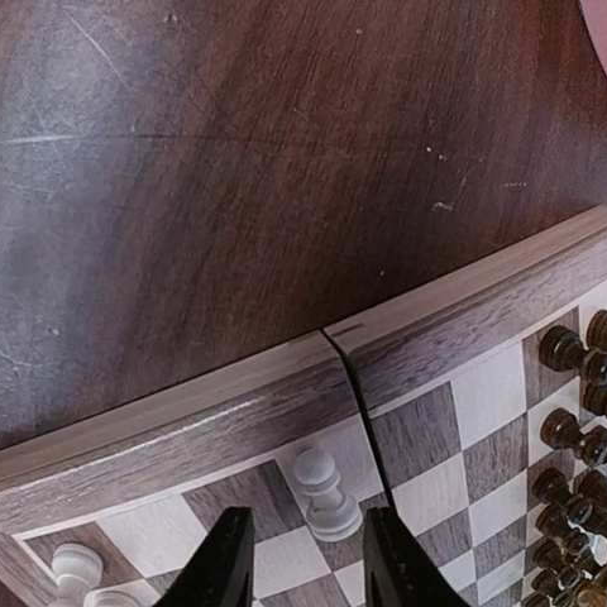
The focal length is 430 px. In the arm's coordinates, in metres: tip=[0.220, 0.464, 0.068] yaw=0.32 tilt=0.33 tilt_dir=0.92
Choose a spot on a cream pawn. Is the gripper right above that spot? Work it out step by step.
Cream pawn: pixel (325, 493)
Where the gripper would land: (283, 469)
Offset right in the picture ≈ 0.010 m
Offset up in the picture ≈ -0.007 m
Picture right, in the arm's axes = (cos(yaw), sin(yaw)) = (cos(0.32), sin(0.32)) = (0.949, 0.315)
Picture up, in the arm's axes = (-sin(yaw), cos(yaw)) = (-0.315, 0.949)
Move = offset right × picture right + offset up × picture up = 0.010 × (0.949, 0.315) + (-0.007) × (-0.315, 0.949) = (0.012, -0.003) m
New position = tip + move = (0.220, 0.464) + (0.012, -0.003) = (0.232, 0.461) m
Length of the move = √(0.012² + (-0.003)²) = 0.012 m
Lined up (within 0.02 m)? 0.012 < 0.02, so yes
